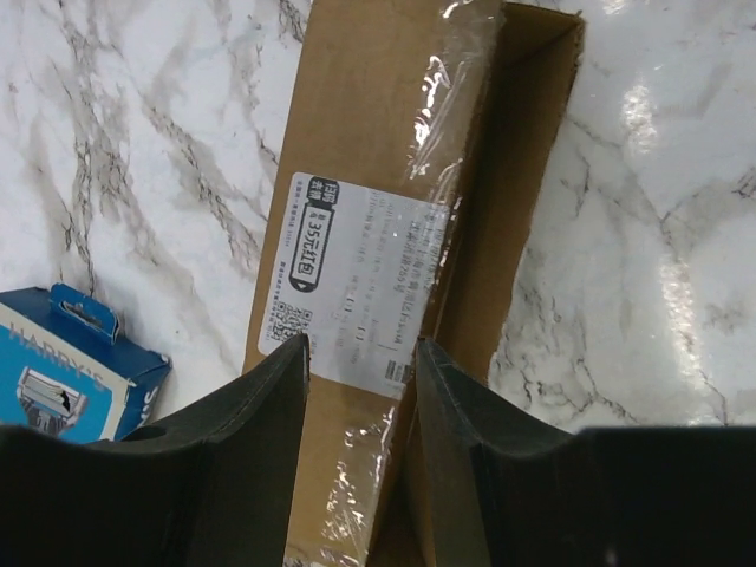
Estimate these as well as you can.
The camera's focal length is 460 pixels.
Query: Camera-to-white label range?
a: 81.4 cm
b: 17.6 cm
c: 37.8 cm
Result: b
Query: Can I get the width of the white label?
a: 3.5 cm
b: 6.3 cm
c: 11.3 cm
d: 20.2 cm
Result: b
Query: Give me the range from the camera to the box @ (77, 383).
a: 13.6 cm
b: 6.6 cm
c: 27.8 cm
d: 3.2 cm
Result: c
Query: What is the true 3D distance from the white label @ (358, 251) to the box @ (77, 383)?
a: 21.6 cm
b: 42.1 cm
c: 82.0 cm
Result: a
